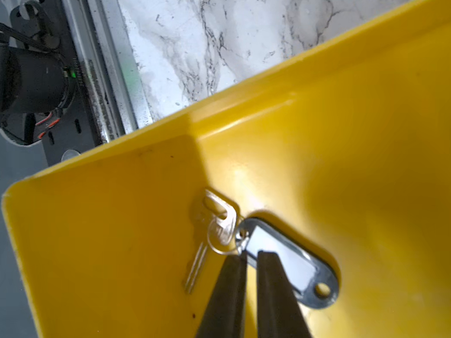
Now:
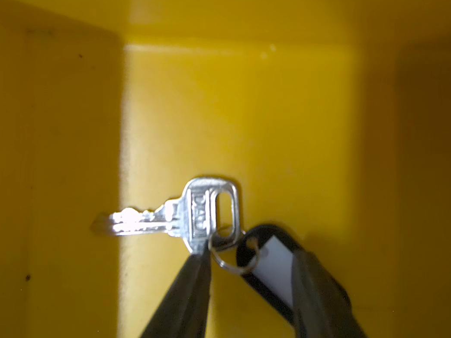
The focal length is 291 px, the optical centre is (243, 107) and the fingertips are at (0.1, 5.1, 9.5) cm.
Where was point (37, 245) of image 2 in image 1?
[190, 294]
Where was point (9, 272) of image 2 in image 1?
[178, 316]
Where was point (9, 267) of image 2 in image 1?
[177, 312]
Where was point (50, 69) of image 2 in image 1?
[157, 173]
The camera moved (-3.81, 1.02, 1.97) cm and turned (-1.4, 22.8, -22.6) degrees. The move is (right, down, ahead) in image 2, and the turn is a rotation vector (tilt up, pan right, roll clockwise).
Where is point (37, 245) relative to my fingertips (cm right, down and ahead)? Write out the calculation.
Same point in image 1: (190, 294)
Lens distortion: small, but non-square pixels can throw off triangulation
Depth: about 10.2 cm
Right of the camera: about -7.2 cm
Down from the camera: about 4.5 cm
Offset = (right, down, depth) - fingertips = (-7.2, 4.5, 10.2) - (0.1, 5.1, 9.5) = (-7.3, -0.6, 0.7) cm
Between the fingers? no
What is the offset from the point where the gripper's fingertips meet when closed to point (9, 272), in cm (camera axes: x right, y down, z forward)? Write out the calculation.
Same point in image 1: (178, 316)
Lens distortion: small, but non-square pixels can throw off triangulation
Depth: about 9.3 cm
Right of the camera: about -7.5 cm
Down from the camera: about 5.0 cm
Offset = (right, down, depth) - fingertips = (-7.5, 5.0, 9.3) - (0.1, 5.1, 9.5) = (-7.6, -0.1, -0.2) cm
Between the fingers? no
